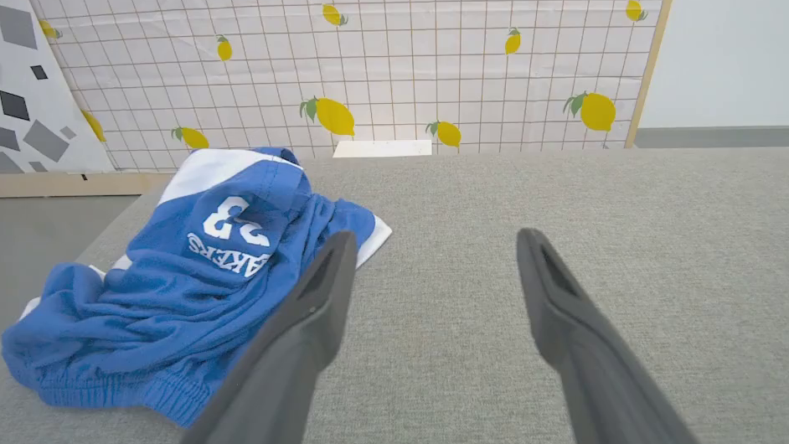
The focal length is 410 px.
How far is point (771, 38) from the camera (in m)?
0.968
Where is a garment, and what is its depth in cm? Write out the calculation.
Location: (132, 336)
Endpoints: (59, 405), (305, 175)
Size in pixels = sqrt((305 - 59)^2 + (405 - 175)^2) = 337 px
Physical size ≈ 17.8 cm
Depth = focal length * physical size / size in pixels = 410 * 17.8 / 337 = 21.7 cm
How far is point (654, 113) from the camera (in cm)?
107.8
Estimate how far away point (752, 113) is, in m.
1.080
